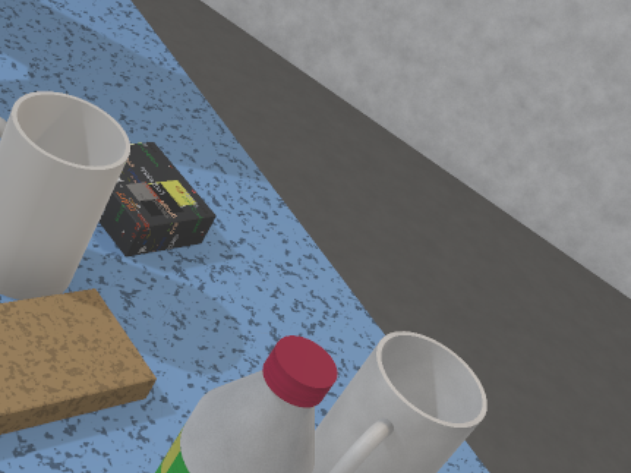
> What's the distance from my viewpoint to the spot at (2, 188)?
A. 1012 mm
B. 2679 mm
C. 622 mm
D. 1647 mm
C. 622 mm
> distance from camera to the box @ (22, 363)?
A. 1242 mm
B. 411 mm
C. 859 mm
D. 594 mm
D. 594 mm
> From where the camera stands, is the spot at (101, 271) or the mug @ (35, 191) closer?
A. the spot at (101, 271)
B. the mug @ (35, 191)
B. the mug @ (35, 191)
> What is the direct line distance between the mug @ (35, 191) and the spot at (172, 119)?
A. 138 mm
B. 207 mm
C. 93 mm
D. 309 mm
D. 309 mm
